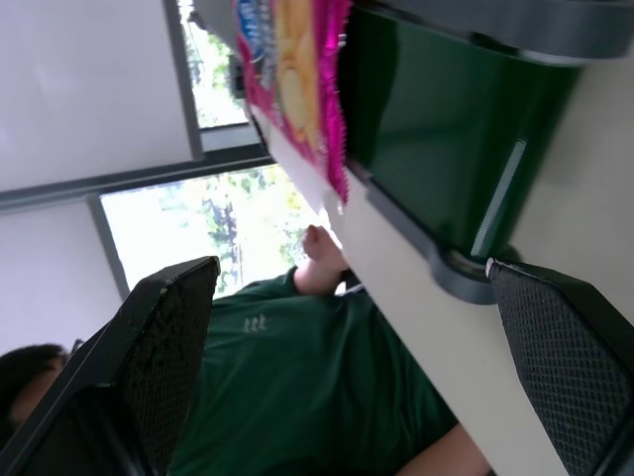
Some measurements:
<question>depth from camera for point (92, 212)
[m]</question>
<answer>0.961 m</answer>
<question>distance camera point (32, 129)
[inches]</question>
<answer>32.9 in</answer>
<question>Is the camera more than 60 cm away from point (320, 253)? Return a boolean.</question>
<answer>True</answer>
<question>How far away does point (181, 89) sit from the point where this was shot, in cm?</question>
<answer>90.8 cm</answer>
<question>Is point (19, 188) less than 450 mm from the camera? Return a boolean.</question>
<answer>False</answer>
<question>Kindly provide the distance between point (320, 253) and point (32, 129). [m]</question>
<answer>0.680 m</answer>
